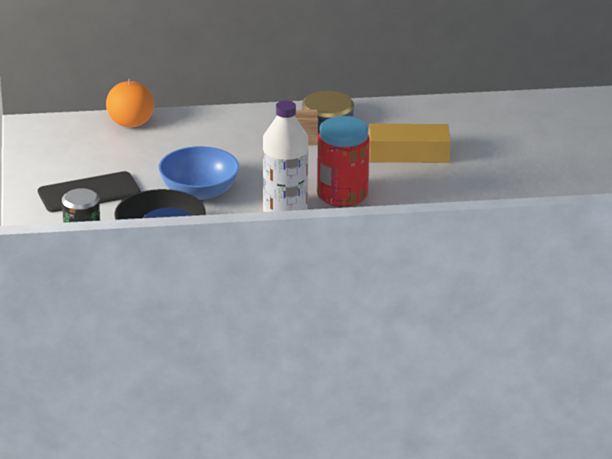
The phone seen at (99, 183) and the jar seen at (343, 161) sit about 0.39 meters from each other.
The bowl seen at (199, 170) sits 3.35 meters from the camera.
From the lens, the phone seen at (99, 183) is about 3.32 meters away.
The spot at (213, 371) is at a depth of 2.79 meters.
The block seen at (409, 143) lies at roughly 3.38 meters from the camera.
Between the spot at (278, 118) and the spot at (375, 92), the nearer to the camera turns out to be the spot at (278, 118).
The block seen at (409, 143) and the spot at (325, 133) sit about 0.20 meters from each other.
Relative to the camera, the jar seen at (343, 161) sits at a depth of 3.23 meters.
